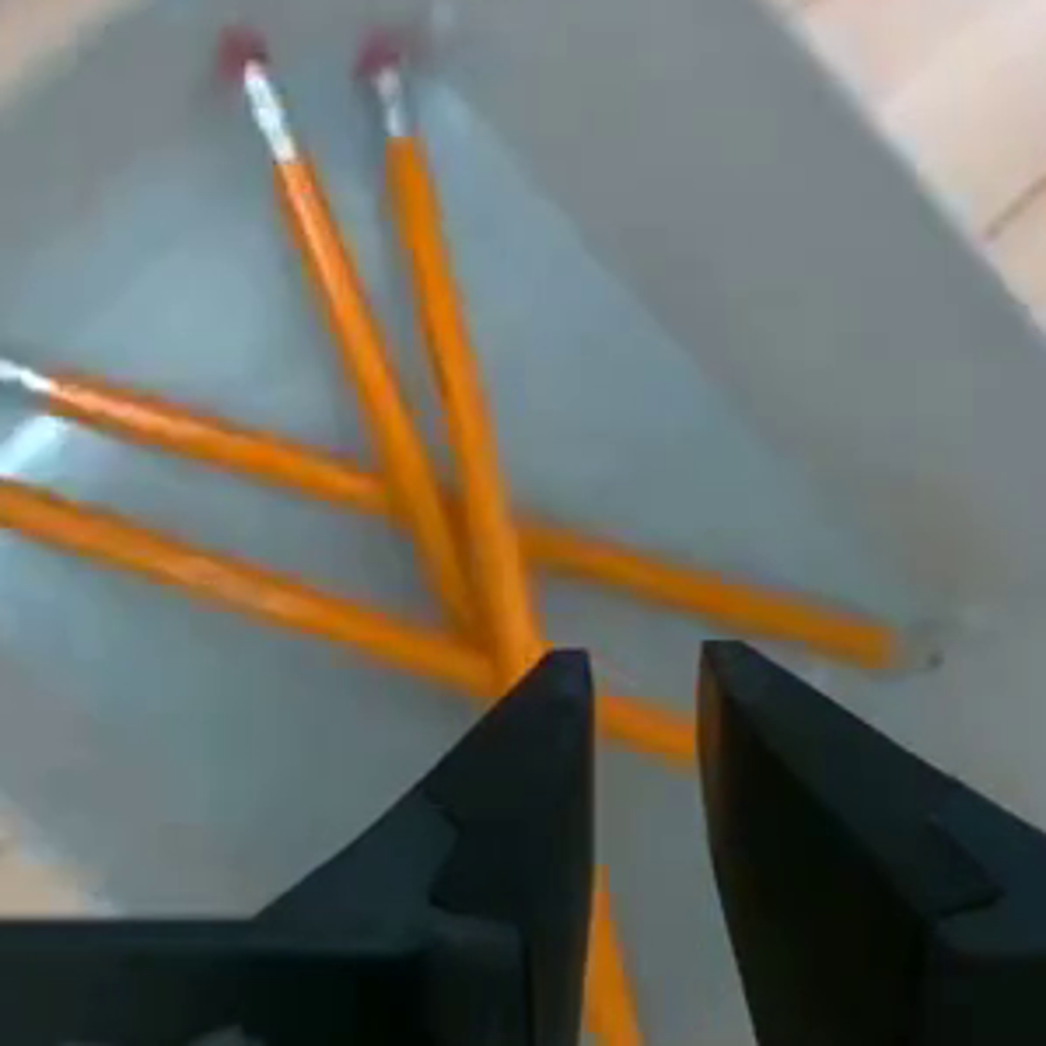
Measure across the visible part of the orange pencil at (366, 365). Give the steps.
True size ≈ 11.0 cm
Endpoints: (234, 29), (468, 624)
Size in pixels = sqrt((468 - 234)^2 + (624 - 29)^2) = 639 px
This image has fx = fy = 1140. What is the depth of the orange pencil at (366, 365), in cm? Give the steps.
Depth = focal length * true size / size in pixels = 1140 * 11.0 / 639 = 19.6 cm
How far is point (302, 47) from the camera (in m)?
0.199
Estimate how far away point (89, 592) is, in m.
0.188
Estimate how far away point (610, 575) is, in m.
0.207
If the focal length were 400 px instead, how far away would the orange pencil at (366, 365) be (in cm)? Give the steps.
Depth = focal length * true size / size in pixels = 400 * 11.0 / 639 = 6.9 cm
